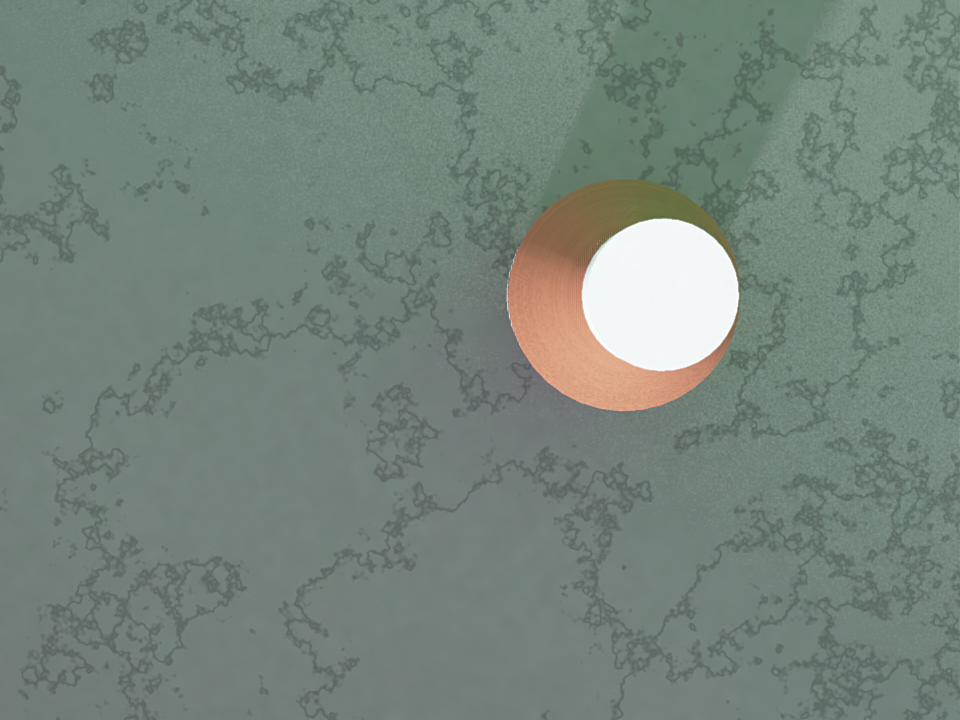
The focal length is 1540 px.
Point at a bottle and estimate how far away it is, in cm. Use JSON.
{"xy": [624, 294], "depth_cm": 30.6}
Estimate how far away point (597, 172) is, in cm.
53.4
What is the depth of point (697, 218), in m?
0.39
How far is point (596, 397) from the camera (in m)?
0.39
